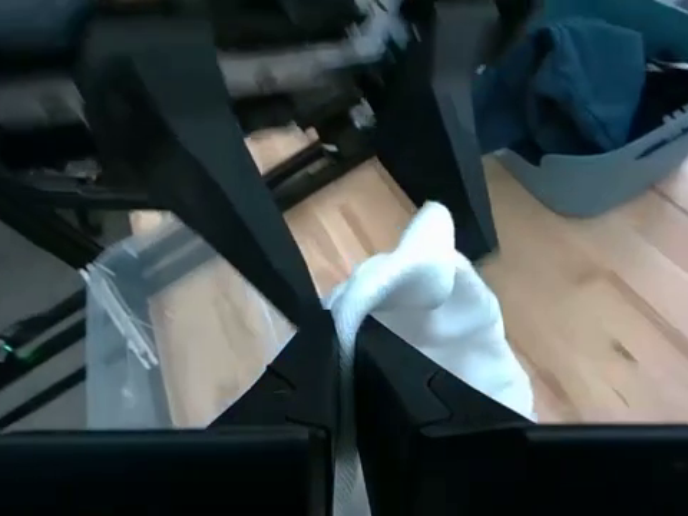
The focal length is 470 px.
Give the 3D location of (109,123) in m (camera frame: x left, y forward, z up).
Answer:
(0.058, 0.109, 0.033)

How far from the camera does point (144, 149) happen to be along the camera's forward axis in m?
0.120

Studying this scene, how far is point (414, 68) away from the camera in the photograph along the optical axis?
15.1 cm

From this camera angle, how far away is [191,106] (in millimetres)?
107

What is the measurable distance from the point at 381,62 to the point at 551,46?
0.314 m

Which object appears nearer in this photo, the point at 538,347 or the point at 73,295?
the point at 538,347

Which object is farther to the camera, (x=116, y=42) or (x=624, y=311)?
(x=624, y=311)

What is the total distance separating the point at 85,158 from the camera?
13.7 cm

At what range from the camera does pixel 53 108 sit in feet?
0.375

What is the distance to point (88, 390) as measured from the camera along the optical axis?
413 mm

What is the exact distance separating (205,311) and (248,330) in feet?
0.255

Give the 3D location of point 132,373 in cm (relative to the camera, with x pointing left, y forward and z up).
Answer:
(25.1, 53.2, -13.7)

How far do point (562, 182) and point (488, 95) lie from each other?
0.357 feet

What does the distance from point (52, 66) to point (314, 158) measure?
57.0 centimetres

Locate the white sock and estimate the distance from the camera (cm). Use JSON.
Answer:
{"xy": [351, 308], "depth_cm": 10.0}

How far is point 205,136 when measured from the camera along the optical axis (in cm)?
10.9

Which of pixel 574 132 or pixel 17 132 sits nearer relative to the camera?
pixel 17 132

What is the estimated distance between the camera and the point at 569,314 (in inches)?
18.38
